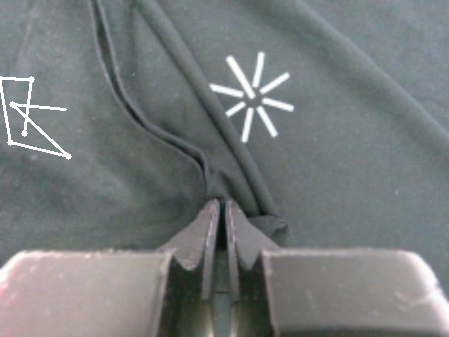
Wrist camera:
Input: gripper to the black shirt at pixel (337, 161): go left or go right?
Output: right
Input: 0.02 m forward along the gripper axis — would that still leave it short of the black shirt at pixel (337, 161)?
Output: yes
